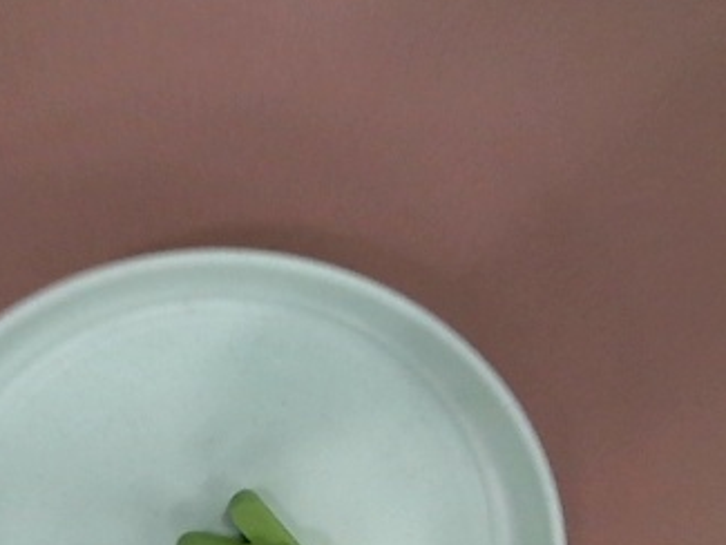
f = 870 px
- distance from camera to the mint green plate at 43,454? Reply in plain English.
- 23.5 cm, roughly.
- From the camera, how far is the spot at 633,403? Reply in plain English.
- It's roughly 27.4 cm from the lens.
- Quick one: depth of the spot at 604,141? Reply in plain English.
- 26.2 cm, roughly.
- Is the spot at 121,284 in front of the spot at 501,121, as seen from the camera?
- Yes
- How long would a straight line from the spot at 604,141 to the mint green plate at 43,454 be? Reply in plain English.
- It's about 18.5 cm.
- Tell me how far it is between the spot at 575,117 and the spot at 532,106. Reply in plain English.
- Somewhere around 1.3 cm.
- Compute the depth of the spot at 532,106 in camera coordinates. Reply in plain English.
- Estimated at 25.6 cm.
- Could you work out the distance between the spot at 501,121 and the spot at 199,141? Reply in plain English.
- roughly 8.6 cm
